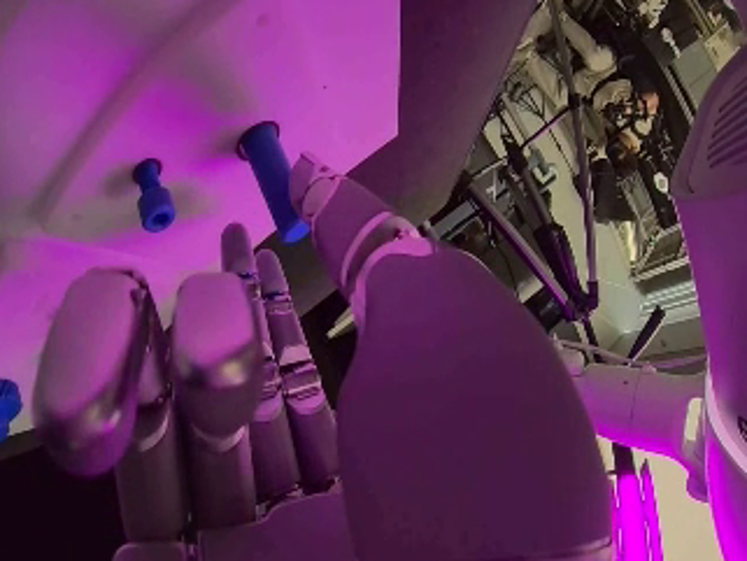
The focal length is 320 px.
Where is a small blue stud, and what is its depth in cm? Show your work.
Pixel: (154, 194)
Endpoints: (148, 158), (159, 232)
Span in the image = sqrt((159 - 148)^2 + (232 - 158)^2) = 75 px
Actual span: about 2.4 cm
Depth = focal length * actual span / span in the image = 320 * 2.4 / 75 = 10.2 cm
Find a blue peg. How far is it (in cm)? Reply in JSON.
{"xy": [271, 173], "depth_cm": 12.1}
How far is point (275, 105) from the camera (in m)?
0.125
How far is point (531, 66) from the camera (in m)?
2.218
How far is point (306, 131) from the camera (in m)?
0.155
